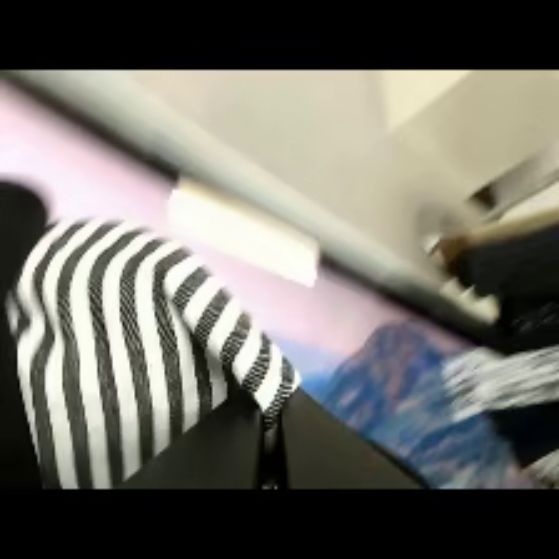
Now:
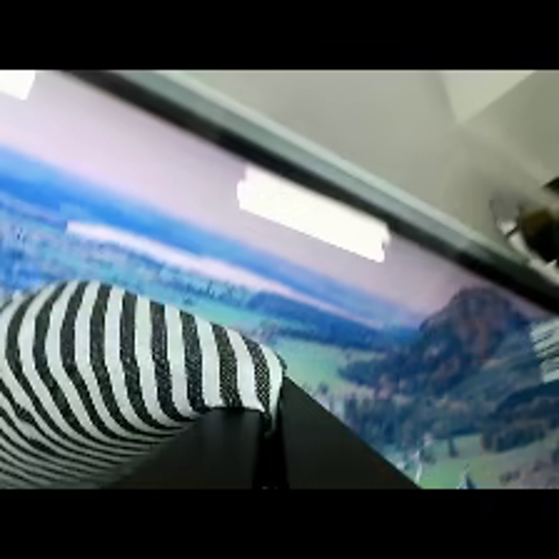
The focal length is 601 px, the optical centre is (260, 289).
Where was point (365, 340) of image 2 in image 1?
hidden
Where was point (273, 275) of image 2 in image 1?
hidden
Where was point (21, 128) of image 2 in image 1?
out of view
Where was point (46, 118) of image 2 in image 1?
out of view
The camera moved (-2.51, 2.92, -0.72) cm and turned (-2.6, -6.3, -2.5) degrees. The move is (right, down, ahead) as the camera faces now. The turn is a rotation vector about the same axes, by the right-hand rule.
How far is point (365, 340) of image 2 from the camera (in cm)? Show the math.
Match in image 1: hidden, so can't triangulate
Depth ≈ 72.8 cm
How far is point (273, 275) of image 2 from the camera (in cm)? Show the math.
Match in image 1: hidden, so can't triangulate
Depth ≈ 67.5 cm
